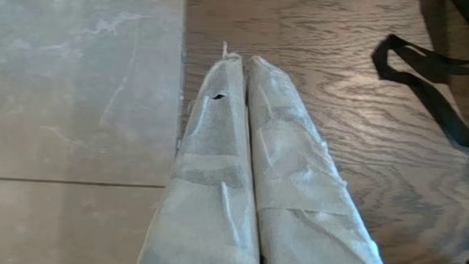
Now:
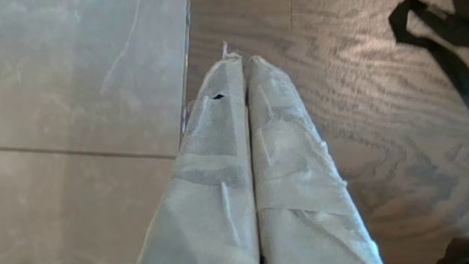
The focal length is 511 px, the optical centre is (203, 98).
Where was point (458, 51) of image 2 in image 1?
[437, 87]
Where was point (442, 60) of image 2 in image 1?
[423, 95]
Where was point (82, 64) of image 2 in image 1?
[83, 98]
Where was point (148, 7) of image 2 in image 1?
[146, 45]
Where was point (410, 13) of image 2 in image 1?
[391, 51]
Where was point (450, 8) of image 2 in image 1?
[429, 46]
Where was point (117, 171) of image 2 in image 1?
[114, 200]
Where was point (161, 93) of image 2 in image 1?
[157, 125]
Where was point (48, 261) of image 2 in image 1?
out of view
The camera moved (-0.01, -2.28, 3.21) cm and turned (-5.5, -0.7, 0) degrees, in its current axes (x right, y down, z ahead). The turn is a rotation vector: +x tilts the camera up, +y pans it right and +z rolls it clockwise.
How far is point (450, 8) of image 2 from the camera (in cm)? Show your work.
In image 1: (429, 46)
Lens distortion: small
Without the rotation = (429, 46) rotated by (5.5, 0.7, 0) degrees = (440, -5)
Disparity in y = -5 - 8 = -13 px
Pixels from centre = -5 - 98 = -103 px
Depth = (focal length * move down - pixels from centre * move ahead) / disparity = (511 * (-2.28) - (-103) * 3.21) / (-13) = (-1165.08 - (-330.63)) / (-13) = -834.45 / (-13) = 64.2 cm
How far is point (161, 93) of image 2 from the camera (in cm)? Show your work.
In image 1: (157, 125)
Lens distortion: small
Without the rotation = (157, 125) rotated by (5.5, 0.7, 0) degrees = (163, 76)
Disparity in y = 76 - 93 = -17 px
Pixels from centre = 76 - 98 = -22 px
Depth = (focal length * move down - pixels from centre * move ahead) / disparity = (511 * (-2.28) - (-22) * 3.21) / (-17) = (-1165.08 - (-70.62)) / (-17) = -1094.46 / (-17) = 64.4 cm
